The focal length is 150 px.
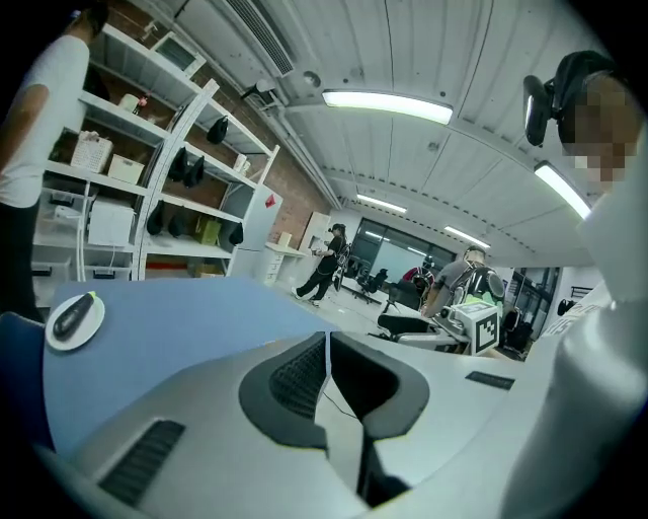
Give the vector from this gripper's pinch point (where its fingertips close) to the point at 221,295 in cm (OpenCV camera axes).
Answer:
(-38.4, 8.7, 38.2)

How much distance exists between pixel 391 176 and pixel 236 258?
3038mm

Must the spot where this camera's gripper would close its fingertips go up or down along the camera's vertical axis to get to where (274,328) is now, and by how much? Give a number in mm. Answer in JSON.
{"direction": "down", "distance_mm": 181}

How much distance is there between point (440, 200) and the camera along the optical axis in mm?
2576

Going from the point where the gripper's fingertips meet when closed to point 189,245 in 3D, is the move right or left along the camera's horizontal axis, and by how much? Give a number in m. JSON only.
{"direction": "left", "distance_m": 1.318}

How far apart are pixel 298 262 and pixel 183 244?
2.464 m

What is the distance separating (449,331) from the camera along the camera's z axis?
0.186 metres

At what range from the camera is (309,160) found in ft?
8.491

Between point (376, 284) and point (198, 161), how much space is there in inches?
183.31

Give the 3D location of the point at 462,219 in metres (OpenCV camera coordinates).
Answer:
(2.837, -0.776, 2.481)

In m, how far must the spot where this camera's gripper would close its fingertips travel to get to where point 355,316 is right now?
3.181

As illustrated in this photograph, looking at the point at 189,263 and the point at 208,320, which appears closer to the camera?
the point at 208,320

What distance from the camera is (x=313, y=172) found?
2.964 meters

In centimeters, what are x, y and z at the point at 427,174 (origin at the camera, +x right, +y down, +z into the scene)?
(172.8, -137.6, 209.7)

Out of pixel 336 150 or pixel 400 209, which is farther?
pixel 400 209

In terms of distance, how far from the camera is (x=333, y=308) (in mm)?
2964

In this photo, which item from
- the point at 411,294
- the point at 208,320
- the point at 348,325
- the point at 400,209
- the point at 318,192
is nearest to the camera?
the point at 208,320

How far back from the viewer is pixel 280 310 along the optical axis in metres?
0.594

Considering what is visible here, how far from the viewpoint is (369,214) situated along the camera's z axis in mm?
4810

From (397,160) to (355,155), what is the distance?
77.0 cm

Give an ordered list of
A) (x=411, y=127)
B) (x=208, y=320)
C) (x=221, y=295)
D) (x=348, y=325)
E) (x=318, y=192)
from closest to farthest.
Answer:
(x=208, y=320)
(x=221, y=295)
(x=411, y=127)
(x=348, y=325)
(x=318, y=192)

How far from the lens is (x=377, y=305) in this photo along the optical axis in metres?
4.345

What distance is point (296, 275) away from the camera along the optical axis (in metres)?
3.498

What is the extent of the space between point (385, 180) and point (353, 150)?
0.985m

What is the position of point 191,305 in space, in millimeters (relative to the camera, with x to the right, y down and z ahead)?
(-394, 145, 362)

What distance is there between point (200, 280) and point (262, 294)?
0.879ft

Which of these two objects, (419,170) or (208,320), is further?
(419,170)
